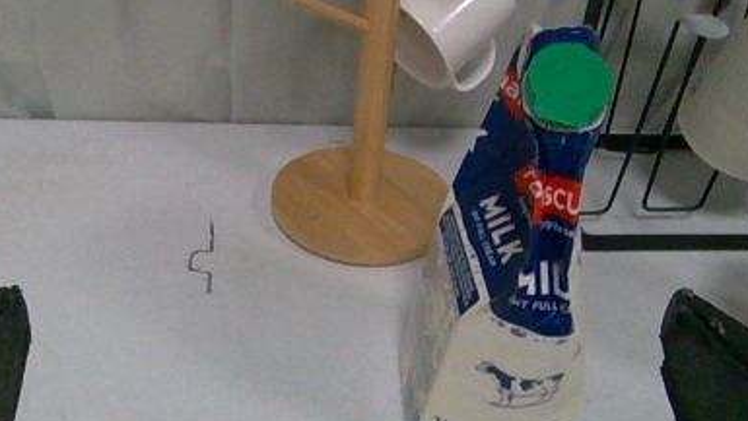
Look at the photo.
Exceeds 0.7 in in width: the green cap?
yes
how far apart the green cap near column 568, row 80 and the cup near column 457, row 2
Straight-line distance, the green cap near column 568, row 80 to the cup near column 457, row 2: 7.7 in.
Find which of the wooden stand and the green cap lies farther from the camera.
Of the pair the wooden stand and the green cap, the one farther out is the wooden stand.
